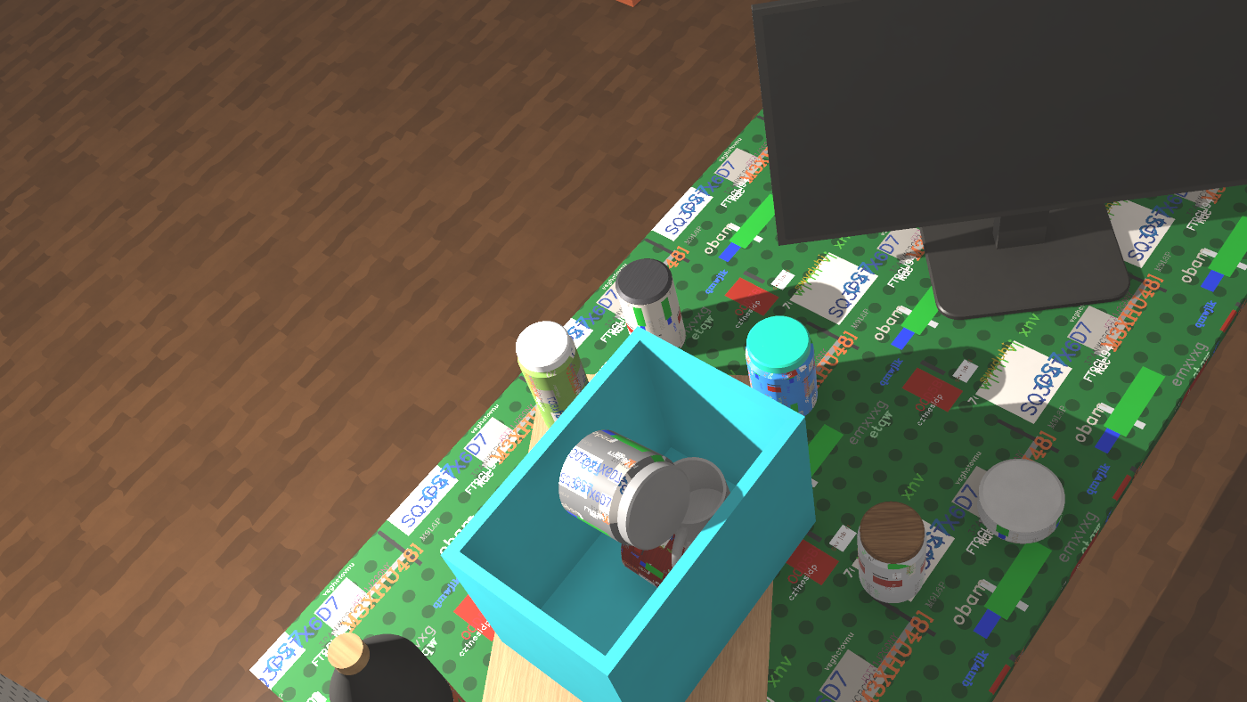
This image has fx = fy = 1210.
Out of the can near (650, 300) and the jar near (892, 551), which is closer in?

The jar.

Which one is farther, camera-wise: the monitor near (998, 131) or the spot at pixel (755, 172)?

The spot at pixel (755, 172).

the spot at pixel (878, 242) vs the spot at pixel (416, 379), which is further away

The spot at pixel (416, 379).

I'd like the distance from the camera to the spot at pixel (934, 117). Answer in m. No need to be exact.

1.3 meters.

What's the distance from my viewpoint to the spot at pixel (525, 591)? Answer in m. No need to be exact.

1.2 meters.

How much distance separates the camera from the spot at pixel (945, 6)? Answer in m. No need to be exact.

1.1 meters.

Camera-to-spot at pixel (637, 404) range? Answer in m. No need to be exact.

1.3 meters.

